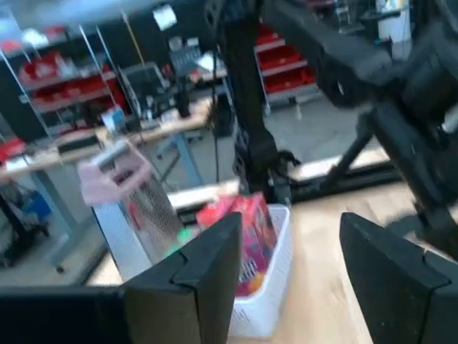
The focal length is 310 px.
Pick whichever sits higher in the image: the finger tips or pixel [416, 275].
the finger tips
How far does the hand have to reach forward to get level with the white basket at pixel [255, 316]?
0.202 m
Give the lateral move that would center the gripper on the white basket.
left: 0.023 m
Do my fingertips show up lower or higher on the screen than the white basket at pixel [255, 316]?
higher
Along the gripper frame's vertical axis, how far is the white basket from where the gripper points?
down: 0.240 m
